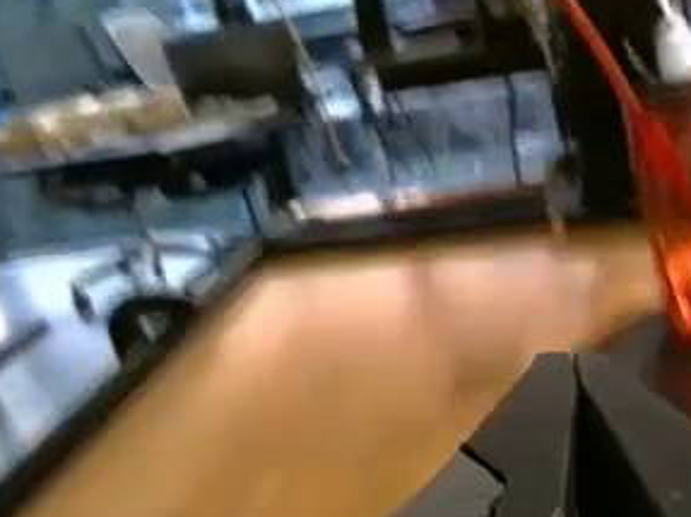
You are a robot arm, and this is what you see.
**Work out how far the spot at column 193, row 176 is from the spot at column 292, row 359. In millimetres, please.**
~2105 millimetres

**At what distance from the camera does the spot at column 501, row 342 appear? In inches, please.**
~22.5 inches

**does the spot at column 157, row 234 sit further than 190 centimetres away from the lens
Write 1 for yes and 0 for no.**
1

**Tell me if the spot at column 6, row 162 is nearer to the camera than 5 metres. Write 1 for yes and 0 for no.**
1

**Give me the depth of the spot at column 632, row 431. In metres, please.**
~0.076 metres

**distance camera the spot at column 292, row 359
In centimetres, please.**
~64.0 centimetres

